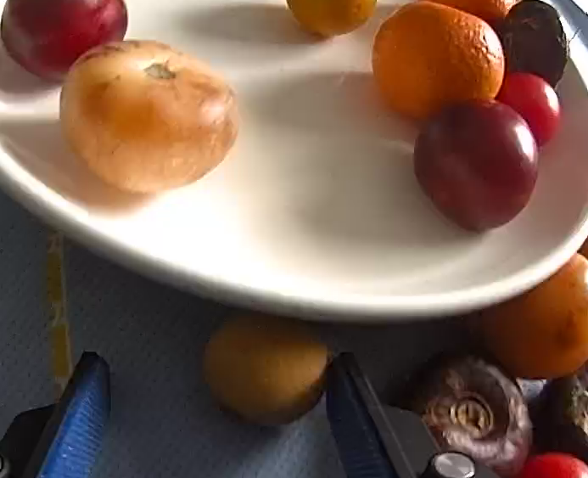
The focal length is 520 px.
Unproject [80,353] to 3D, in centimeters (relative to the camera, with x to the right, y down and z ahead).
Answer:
(-5.3, 2.9, 12.2)

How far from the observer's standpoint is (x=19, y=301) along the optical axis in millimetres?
123

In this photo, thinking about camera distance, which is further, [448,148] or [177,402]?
[448,148]

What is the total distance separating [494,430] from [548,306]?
0.116 feet

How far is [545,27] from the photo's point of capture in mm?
176

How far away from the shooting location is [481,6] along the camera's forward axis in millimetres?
199

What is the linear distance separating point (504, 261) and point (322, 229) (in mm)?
52

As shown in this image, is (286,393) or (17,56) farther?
(17,56)

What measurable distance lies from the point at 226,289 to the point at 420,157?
0.083m

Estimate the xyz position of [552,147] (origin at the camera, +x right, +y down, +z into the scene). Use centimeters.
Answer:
(10.1, -3.4, 18.2)

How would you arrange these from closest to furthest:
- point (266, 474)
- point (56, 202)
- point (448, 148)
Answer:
point (56, 202), point (266, 474), point (448, 148)

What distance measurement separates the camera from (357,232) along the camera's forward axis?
0.150m

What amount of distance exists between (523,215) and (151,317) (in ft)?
0.391

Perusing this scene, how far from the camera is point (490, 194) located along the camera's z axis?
5.60 inches

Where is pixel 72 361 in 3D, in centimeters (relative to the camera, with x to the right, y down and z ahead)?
(-5.5, 3.1, 12.0)

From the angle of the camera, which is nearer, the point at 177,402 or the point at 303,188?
the point at 177,402

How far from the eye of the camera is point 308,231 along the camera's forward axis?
0.145 m

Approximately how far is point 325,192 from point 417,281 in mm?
40

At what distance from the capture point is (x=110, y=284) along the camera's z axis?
133 millimetres

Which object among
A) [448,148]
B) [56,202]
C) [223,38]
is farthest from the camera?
[223,38]

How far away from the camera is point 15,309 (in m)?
0.122

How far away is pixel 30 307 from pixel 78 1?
0.087m

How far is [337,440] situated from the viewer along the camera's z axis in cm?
11.0
